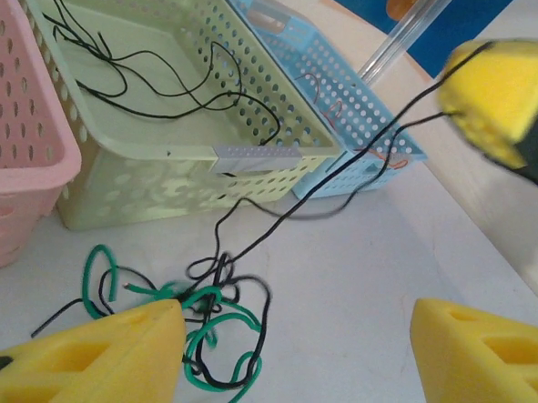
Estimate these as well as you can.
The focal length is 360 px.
Question: Under 200 millimeters from my fingertips to the pink basket @ (39, 152)?
A: Yes
B: No
Answer: A

Question: How much does the wrist need to advance for the fingertips to be even with the pale green basket @ (147, 170)?
A: 103 millimeters
B: 204 millimeters
C: 26 millimeters
D: 52 millimeters
Answer: A

Question: What lateral offset do the fingertips have to make up to be aligned with the pale green basket @ (147, 170)?
A: left by 79 millimeters
B: right by 79 millimeters
Answer: A

